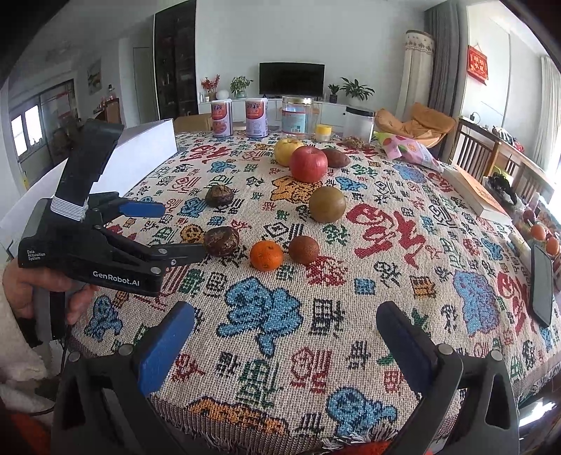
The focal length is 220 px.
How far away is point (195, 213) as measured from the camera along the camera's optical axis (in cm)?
29.6

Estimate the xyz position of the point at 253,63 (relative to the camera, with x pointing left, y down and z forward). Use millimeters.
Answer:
(408, -2403, 2166)

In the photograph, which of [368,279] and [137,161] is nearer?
[368,279]

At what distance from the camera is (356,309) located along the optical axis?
0.615 feet

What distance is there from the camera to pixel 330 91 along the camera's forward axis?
2.291 metres

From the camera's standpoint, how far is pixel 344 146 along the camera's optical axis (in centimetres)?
54.7

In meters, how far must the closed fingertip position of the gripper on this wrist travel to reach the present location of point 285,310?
0.064

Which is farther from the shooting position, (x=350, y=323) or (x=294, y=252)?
(x=294, y=252)

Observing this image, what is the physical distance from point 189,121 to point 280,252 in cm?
304.5

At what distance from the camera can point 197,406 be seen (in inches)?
4.66

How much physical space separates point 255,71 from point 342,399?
10.651 feet

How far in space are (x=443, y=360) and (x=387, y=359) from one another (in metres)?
0.113

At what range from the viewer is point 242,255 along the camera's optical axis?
0.777ft

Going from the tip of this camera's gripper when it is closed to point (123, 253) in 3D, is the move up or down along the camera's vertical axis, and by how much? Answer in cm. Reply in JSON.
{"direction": "up", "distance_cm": 2.8}

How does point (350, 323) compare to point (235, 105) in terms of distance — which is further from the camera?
point (235, 105)

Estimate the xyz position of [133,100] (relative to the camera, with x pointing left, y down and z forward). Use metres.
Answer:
(3.021, -2.810, 2.832)

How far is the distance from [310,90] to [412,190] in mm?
2707

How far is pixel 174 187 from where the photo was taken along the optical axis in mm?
357

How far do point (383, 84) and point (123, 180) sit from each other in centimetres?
306.2

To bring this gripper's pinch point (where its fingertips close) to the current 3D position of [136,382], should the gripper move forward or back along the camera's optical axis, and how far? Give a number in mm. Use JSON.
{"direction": "back", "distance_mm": 81}

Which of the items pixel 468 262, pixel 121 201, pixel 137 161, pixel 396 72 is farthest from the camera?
pixel 396 72

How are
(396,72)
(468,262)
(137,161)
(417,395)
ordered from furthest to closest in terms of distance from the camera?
1. (396,72)
2. (137,161)
3. (468,262)
4. (417,395)

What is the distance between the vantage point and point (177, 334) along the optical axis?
88mm

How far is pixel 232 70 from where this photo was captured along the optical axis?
2.248 meters

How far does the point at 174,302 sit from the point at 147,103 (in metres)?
4.815

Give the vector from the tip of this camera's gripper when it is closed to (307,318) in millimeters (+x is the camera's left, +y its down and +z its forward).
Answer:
(-20, 33, 53)

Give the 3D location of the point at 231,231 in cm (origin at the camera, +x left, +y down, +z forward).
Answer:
(5.7, -1.1, 23.0)
